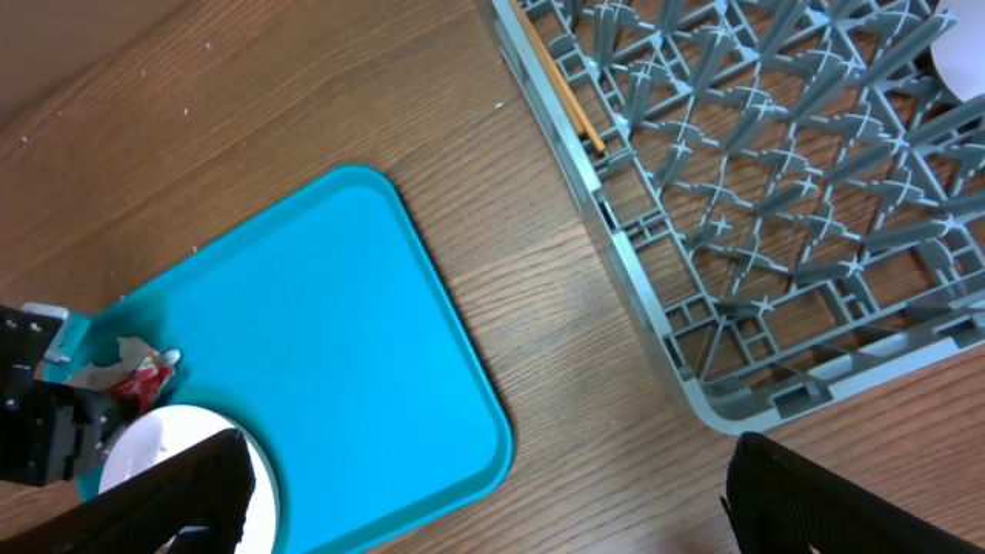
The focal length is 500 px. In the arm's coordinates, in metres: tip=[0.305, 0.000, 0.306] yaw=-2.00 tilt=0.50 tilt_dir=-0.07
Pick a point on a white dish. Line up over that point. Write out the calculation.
White dish: pixel (962, 54)
Where the gripper would land: (563, 334)
Error right in the picture ≈ 0.245 m
Error up in the picture ≈ 0.180 m
Picture right, in the arm's axes = (cos(yaw), sin(yaw)) = (cos(-2.00), sin(-2.00)) = (-0.416, -0.909)
Picture up, in the arm's axes = (-sin(yaw), cos(yaw)) = (0.909, -0.416)
Move = error right × picture right + error up × picture up = 0.245 × (-0.416, -0.909) + 0.180 × (0.909, -0.416) = (0.062, -0.298) m
New position = tip + move = (0.305, 0.000) + (0.062, -0.298) = (0.367, -0.298) m
Distance to move = √(0.062² + (-0.298)²) = 0.304 m
Already lined up (within 0.02 m)? 0.304 ≥ 0.02, so no
